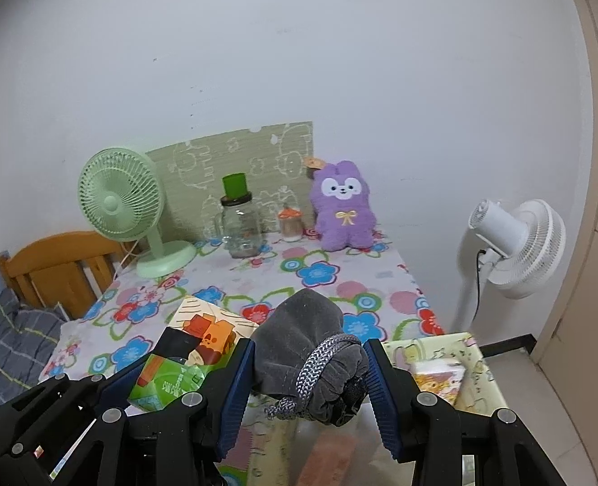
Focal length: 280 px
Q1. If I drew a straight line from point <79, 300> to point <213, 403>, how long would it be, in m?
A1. 1.13 m

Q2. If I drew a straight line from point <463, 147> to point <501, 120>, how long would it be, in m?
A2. 0.17 m

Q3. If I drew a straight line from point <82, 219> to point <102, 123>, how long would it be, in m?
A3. 0.32 m

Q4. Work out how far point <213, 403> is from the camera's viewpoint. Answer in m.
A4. 0.07 m

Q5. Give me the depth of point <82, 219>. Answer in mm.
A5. 713 mm

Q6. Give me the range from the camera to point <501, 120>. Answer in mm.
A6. 598 mm

